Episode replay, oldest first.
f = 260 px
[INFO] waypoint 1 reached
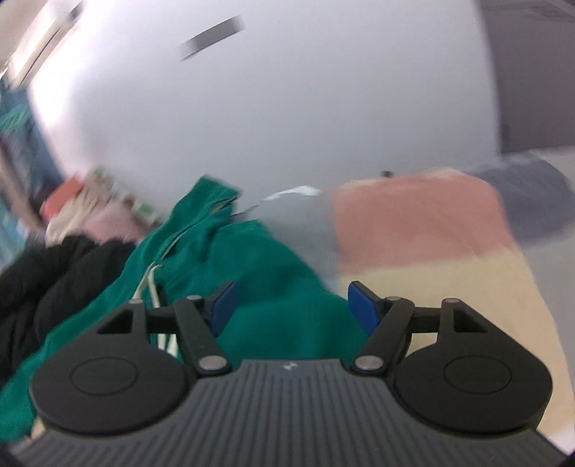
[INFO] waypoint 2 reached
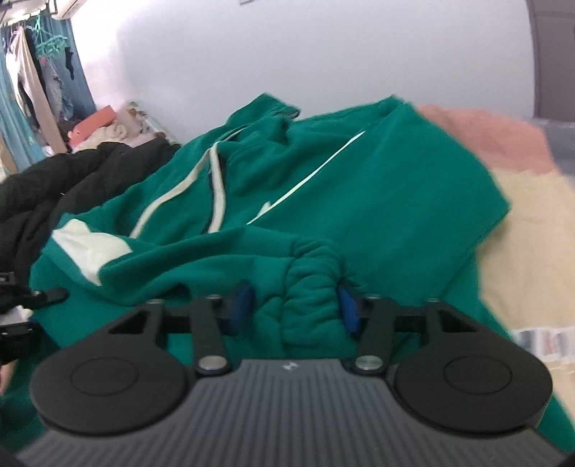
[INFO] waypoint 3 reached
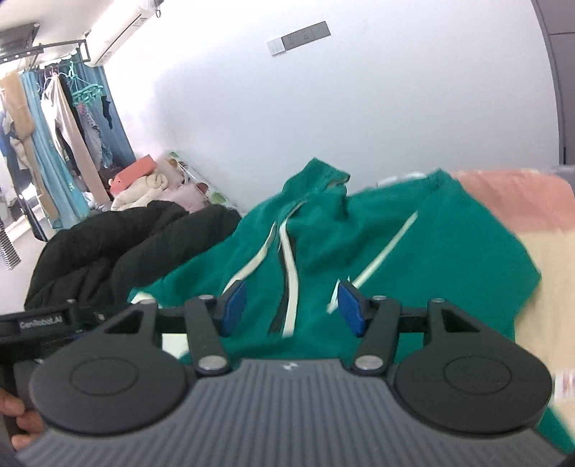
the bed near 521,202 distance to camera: 30.0 centimetres
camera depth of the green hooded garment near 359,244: 35.5 centimetres
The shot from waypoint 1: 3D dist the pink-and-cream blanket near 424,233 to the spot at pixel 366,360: 27.7 centimetres
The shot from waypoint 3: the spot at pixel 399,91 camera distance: 121.0 centimetres
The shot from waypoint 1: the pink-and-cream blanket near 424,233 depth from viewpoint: 29.5 centimetres
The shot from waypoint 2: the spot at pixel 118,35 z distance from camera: 118.1 centimetres
